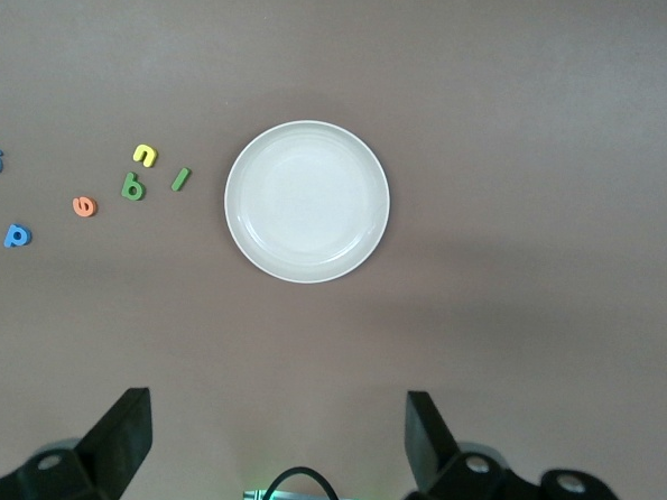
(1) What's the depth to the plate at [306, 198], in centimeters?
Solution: 54.3 centimetres
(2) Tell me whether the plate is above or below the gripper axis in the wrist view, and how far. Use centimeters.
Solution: up 7.0 centimetres
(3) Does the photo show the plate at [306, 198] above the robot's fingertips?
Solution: yes
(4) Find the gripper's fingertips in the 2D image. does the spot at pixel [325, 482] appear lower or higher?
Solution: lower
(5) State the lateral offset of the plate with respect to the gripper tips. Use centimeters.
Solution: right 0.9 centimetres
